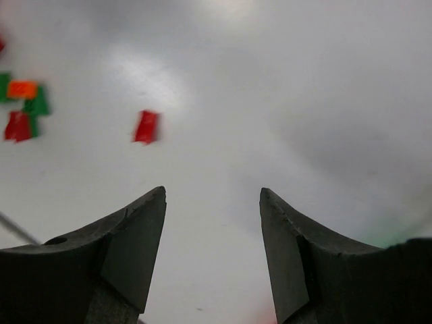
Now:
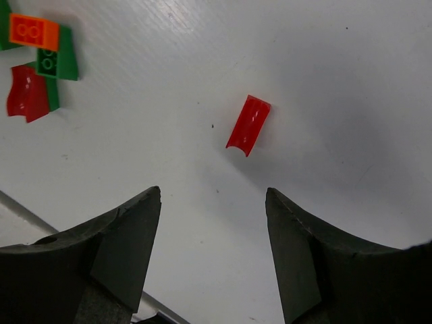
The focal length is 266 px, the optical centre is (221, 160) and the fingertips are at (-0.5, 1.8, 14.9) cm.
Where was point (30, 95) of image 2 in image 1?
[18, 126]
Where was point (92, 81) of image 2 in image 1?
[57, 116]
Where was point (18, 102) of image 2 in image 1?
[11, 132]
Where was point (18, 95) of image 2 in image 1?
[11, 127]
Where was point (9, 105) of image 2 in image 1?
[6, 133]
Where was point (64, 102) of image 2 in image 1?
[40, 132]
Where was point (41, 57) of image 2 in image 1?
[25, 103]
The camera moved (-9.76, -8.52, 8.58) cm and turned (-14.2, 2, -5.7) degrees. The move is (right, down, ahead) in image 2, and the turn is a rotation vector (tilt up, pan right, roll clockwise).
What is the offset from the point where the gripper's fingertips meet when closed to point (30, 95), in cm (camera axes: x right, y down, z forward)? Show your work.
Same point in image 1: (18, 126)
Lens distortion: small
Corrected for the turn = (18, 126) rotated by (14.2, -2, 5.7) degrees = (-5, 30)
Disparity in y = 30 − 95 = -65 px
Pixels from centre = 30 − 160 = -130 px
Depth = (focal length × move down − pixels from centre × move ahead) / disparity = (266 × (-8.52) − (-130) × 8.58) / (-65) = (-2266.32 − (-1115.4)) / (-65) = -1150.92 / (-65) = 17.7 cm
Right of the camera ≈ -12.9 cm
Down from the camera ≈ -4.4 cm
Offset = (right, down, depth) − fingertips = (-12.9, -4.4, 17.7) − (-0.5, 1.8, 14.9) = (-12.4, -6.2, 2.8) cm
Is that point where the fingertips would close? no
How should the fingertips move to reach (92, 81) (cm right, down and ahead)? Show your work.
Same point in image 1: (57, 116)
Lens distortion: small
Corrected for the turn = (57, 116) rotated by (14.2, -2, 5.7) degrees = (38, 23)
Disparity in y = 23 − 81 = -58 px
Pixels from centre = 23 − 160 = -137 px
Depth = (focal length × move down − pixels from centre × move ahead) / disparity = (266 × (-8.52) − (-137) × 8.58) / (-58) = (-2266.32 − (-1175.46)) / (-58) = -1090.86 / (-58) = 18.8 cm
Right of the camera = (x − centre x) × depth / focal length = (92 − 221) × 18.8 / 266 = -9.1 cm
Down from the camera = (y − centre y) × depth / focal length = (81 − 160) × 18.8 / 266 = -5.6 cm
Offset = (right, down, depth) − fingertips = (-9.1, -5.6, 18.8) − (-0.5, 1.8, 14.9) = (-8.6, -7.4, 3.9) cm
Is that point where the fingertips would close? no
